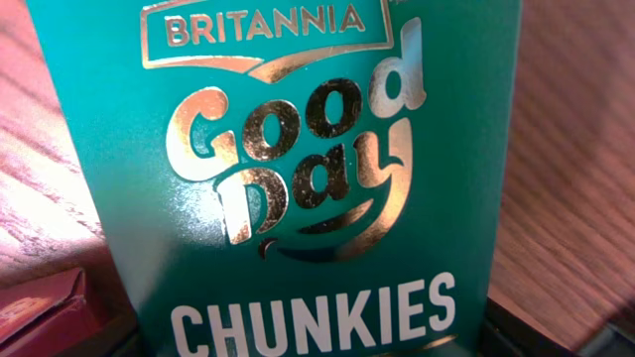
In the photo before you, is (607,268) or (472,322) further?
(607,268)

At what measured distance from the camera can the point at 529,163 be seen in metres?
0.11

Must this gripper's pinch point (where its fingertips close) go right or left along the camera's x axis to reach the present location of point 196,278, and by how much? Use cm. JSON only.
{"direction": "left", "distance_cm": 2.2}

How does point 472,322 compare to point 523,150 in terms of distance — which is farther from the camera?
point 523,150

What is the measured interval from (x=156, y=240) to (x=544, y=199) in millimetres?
127

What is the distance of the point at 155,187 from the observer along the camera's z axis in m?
0.06

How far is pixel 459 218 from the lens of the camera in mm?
62

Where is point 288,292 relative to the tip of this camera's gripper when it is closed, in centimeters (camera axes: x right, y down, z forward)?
(-0.5, -1.2, -3.4)

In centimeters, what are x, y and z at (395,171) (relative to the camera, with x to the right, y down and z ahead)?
(1.4, -0.1, 5.8)

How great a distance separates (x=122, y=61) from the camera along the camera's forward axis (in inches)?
2.03

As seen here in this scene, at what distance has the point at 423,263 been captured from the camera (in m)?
0.06

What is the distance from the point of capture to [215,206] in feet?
0.19

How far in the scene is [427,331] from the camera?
0.07 m

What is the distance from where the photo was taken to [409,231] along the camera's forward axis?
0.06 metres

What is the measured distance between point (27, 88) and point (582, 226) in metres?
0.19

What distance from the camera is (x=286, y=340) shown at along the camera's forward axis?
63 millimetres

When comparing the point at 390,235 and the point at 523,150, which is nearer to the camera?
the point at 390,235

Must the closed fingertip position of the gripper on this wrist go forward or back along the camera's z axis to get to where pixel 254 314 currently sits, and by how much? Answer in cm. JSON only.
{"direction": "back", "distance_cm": 3.4}

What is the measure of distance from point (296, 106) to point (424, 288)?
0.141ft

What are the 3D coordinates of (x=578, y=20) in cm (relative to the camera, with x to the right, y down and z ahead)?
(8.2, -5.0, 10.1)

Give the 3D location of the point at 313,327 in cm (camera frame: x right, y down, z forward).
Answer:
(-0.1, 2.9, 6.3)

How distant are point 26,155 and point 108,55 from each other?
6.7 cm

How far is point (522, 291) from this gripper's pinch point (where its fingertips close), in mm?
89

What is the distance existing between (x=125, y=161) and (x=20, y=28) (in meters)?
0.07

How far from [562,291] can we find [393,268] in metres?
0.11
